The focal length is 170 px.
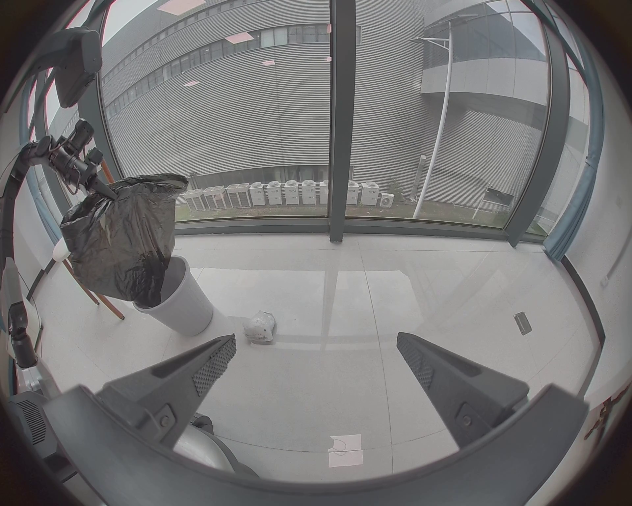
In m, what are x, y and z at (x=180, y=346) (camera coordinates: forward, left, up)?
(0.476, 0.491, -0.335)

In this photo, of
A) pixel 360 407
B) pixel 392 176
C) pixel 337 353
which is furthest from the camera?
pixel 392 176

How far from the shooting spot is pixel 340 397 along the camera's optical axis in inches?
15.44

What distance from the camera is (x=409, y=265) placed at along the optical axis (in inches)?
28.95

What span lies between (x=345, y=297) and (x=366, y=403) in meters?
0.360

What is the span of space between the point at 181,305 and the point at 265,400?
1.193 feet

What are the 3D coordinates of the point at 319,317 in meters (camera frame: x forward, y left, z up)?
(0.577, -0.011, -0.222)

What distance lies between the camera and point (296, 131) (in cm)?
65.8

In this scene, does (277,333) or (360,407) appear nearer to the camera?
(360,407)

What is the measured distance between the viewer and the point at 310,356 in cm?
48.3

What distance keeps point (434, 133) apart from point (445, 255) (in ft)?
1.999

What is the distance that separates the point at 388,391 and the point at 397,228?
765mm

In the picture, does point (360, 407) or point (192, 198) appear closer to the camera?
point (360, 407)

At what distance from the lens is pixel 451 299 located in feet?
1.935

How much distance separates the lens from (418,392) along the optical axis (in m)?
0.373

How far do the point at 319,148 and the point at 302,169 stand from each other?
0.129m

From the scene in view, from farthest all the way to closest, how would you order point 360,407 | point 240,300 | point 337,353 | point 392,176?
point 392,176 > point 240,300 > point 337,353 > point 360,407

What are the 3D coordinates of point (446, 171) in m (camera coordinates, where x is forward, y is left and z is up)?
(0.707, -0.684, 0.430)

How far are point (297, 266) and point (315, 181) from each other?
42.8cm

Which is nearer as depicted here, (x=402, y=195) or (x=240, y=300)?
(x=240, y=300)

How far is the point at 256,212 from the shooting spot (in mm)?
939

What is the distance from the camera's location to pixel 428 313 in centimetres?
55.9

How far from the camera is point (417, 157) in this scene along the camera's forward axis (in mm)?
687
